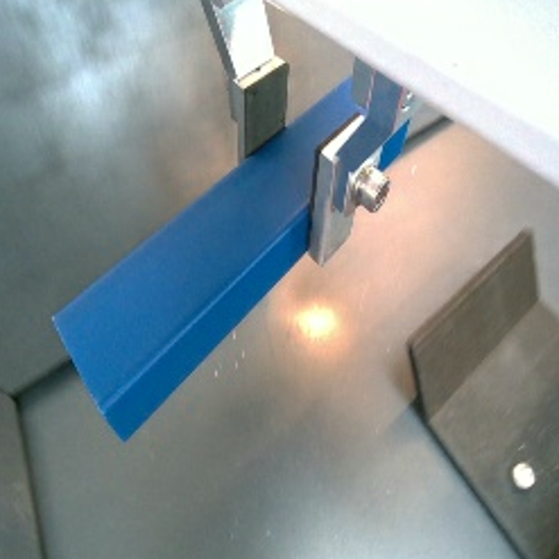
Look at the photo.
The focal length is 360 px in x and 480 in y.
Question: As seen in the photo, which lies farther from the camera: pixel (x=304, y=145) or pixel (x=184, y=64)?
Answer: pixel (x=184, y=64)

Question: I'd like to know which is nearer the camera: pixel (x=102, y=143) or pixel (x=277, y=259).
Answer: pixel (x=277, y=259)

Question: what's the real distance pixel (x=107, y=363) to pixel (x=80, y=96)
(in cm) Number only.
Answer: 16.8

Question: Can you tell how far pixel (x=80, y=96) is from the camera? (in cm) Number only.
Answer: 21.5

Question: Compare the depth of pixel (x=107, y=363) and pixel (x=274, y=313). Which is farther?
Answer: pixel (x=274, y=313)

Question: Can you estimate how far pixel (x=304, y=145) is from pixel (x=274, y=313)? (in cm) Number only.
Answer: 11.1

